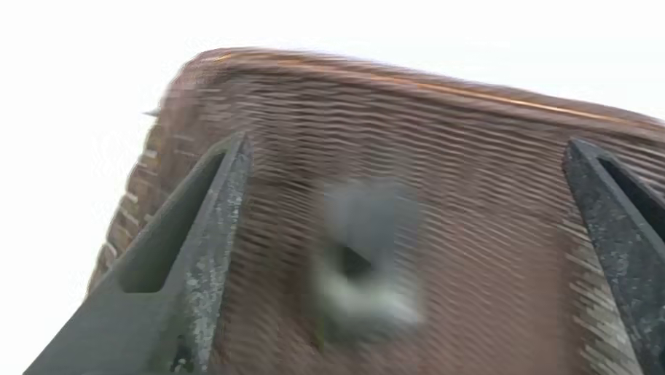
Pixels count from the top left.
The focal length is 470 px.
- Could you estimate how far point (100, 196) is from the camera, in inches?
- about 13.5 inches
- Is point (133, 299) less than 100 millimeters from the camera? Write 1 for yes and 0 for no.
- 1
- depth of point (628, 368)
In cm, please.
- about 25.3 centimeters
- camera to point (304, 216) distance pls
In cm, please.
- about 32.6 centimeters
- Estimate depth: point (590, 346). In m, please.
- about 0.279 meters
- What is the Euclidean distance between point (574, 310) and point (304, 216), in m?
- about 0.188 meters
